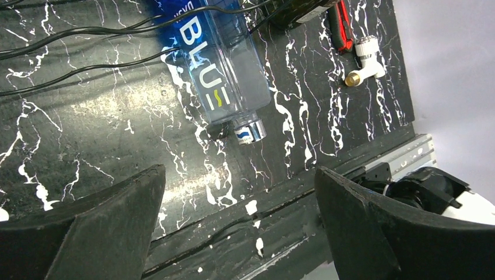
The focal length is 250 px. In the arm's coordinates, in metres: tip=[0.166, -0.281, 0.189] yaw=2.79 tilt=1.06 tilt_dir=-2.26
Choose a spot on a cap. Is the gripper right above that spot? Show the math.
Cap: at (250, 132)
Going straight down, the gripper lands at: (165, 167)
Error right in the image ≈ 0.075 m
Error up in the image ≈ 0.040 m
Image right, in the arm's axes = (cos(yaw), sin(yaw)) = (cos(2.79), sin(2.79)) = (-0.939, 0.344)
Image up, in the arm's axes = (-sin(yaw), cos(yaw)) = (-0.344, -0.939)
Move = error right × image right + error up × image up = 0.075 × (-0.939, 0.344) + 0.040 × (-0.344, -0.939) = (-0.084, -0.012) m
Goal = tip + move = (0.166, -0.281) + (-0.084, -0.012) = (0.082, -0.293) m
Distance to move = √((-0.084)² + (-0.012)²) = 0.085 m
Lined up (within 0.02 m)? 0.085 ≥ 0.02, so no
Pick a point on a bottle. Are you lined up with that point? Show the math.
Bottle: at (219, 52)
Going straight down, the gripper lands at: (165, 167)
Error right in the image ≈ 0.028 m
Error up in the image ≈ 0.113 m
Image right, in the arm's axes = (cos(yaw), sin(yaw)) = (cos(2.79), sin(2.79)) = (-0.939, 0.344)
Image up, in the arm's axes = (-sin(yaw), cos(yaw)) = (-0.344, -0.939)
Move = error right × image right + error up × image up = 0.028 × (-0.939, 0.344) + 0.113 × (-0.344, -0.939) = (-0.065, -0.096) m
Goal = tip + move = (0.166, -0.281) + (-0.065, -0.096) = (0.101, -0.377) m
Distance to move = √((-0.065)² + (-0.096)²) = 0.116 m
Lined up (within 0.02 m)? 0.116 ≥ 0.02, so no
